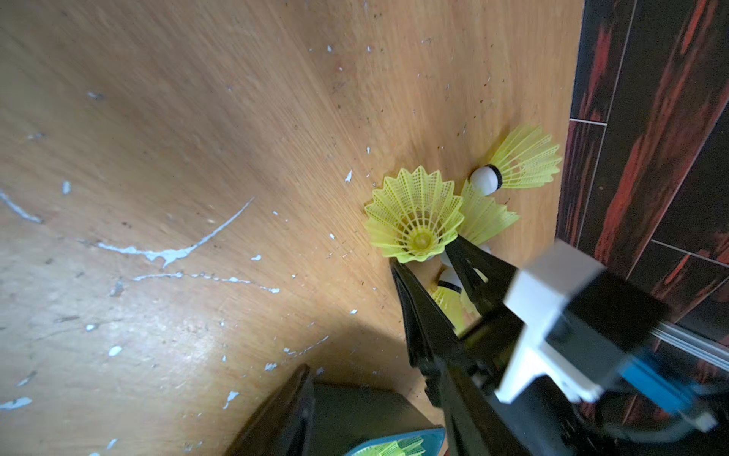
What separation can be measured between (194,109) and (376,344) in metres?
0.237

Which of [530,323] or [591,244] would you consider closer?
[530,323]

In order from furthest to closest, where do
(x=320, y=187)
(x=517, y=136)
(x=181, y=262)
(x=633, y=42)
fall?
(x=633, y=42), (x=517, y=136), (x=320, y=187), (x=181, y=262)

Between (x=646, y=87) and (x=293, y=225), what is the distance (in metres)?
0.528

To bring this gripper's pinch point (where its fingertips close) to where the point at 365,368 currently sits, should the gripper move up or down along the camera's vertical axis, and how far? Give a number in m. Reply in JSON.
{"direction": "down", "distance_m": 0.086}

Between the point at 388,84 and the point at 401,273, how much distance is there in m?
0.128

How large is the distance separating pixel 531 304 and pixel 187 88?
16.7cm

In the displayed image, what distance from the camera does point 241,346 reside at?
6.33 inches

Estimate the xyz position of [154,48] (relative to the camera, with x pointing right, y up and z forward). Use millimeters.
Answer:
(-80, 63, 94)

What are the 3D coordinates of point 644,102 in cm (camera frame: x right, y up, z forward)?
(40.7, 17.8, 37.9)

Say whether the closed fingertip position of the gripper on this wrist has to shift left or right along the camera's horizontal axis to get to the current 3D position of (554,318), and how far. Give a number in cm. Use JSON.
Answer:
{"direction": "right", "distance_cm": 7.6}

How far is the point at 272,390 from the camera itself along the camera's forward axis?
19.1 centimetres

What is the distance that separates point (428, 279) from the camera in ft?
0.935

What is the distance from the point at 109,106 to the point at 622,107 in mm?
592

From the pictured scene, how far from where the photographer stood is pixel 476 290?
0.656 feet

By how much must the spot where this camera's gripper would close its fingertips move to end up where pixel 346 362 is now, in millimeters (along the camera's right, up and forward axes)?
(-24, -67, 146)

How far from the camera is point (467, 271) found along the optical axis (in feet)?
0.676

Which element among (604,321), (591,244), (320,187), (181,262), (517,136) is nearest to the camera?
(604,321)

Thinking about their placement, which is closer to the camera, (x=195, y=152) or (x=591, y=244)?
(x=195, y=152)

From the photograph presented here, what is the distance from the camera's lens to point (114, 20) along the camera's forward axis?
0.086 m

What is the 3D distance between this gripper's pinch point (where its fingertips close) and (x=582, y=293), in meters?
0.091

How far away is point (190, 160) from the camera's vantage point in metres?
0.112

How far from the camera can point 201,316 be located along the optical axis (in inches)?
5.46

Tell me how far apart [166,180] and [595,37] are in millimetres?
539

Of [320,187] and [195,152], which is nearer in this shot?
[195,152]

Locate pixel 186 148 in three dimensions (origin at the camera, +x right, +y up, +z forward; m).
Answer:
(-0.080, 0.033, 0.110)

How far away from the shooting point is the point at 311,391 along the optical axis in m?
0.097
